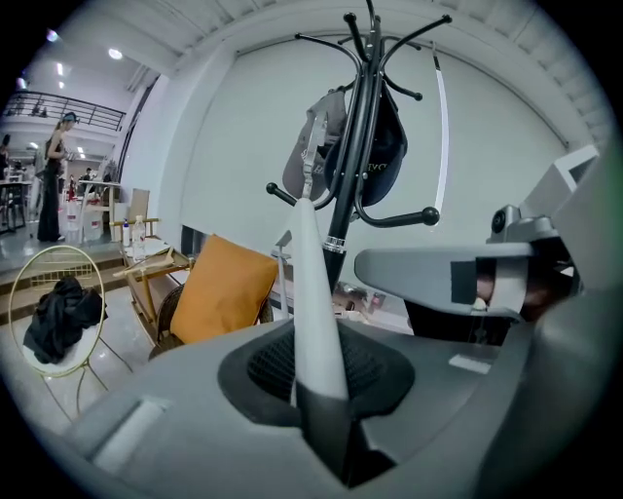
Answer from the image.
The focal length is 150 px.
Out of pixel (369,188) and pixel (384,315), which one is the farther away?
Pixel (384,315)

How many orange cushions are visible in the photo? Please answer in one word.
One

What's the z-distance of pixel (221,175) from the camera, in centimetres?
Roughly 87 centimetres

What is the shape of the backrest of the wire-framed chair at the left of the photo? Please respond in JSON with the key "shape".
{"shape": "round"}

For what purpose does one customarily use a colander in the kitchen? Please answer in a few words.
Draining water from food

Depth check: which is nearer the camera, pixel (279,182) or pixel (281,197)?
Pixel (281,197)

Quick one: depth of pixel (192,274), in centimetres?
Roughly 54 centimetres

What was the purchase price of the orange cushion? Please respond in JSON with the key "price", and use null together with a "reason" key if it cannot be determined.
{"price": null, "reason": "The purchase price cannot be determined from the photo."}

